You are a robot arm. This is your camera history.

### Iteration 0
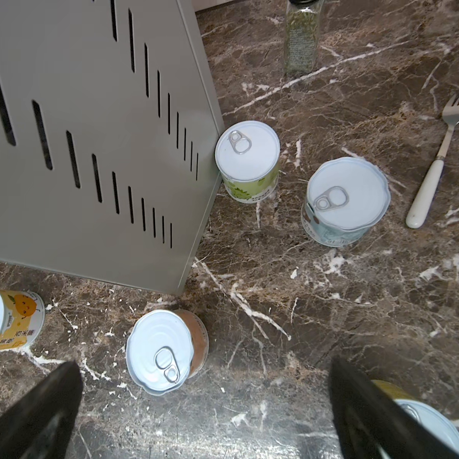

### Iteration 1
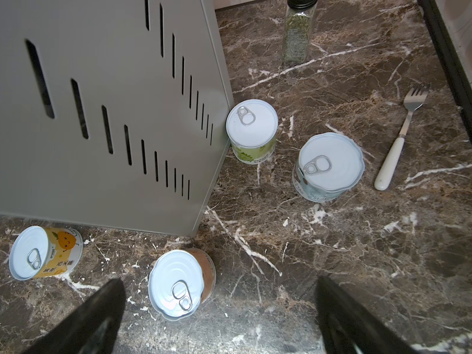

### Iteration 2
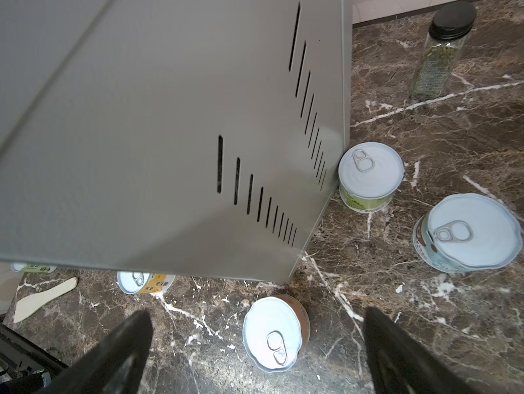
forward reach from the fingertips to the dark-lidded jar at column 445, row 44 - 26 cm
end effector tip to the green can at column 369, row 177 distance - 25 cm
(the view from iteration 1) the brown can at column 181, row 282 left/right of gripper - left
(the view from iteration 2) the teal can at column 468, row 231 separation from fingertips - 26 cm
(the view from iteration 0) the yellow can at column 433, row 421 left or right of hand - right
